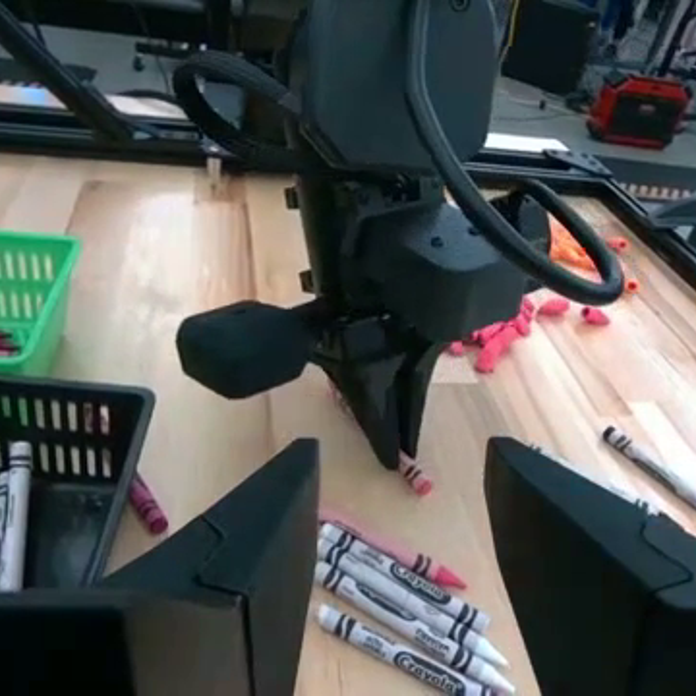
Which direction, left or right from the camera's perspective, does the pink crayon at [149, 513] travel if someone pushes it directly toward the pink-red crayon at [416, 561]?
Right.

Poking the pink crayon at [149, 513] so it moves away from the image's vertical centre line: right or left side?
Right.

